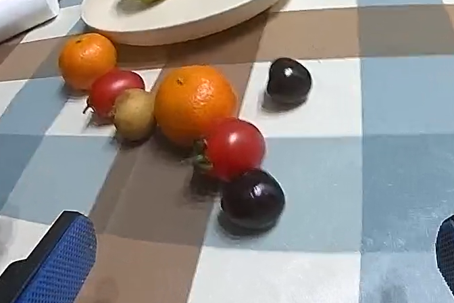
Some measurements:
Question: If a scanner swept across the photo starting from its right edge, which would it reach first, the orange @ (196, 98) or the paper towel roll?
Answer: the orange

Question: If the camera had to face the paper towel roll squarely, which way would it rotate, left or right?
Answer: left

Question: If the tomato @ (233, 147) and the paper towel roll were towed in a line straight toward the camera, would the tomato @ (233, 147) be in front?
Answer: yes

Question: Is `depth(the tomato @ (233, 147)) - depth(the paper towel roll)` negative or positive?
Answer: negative

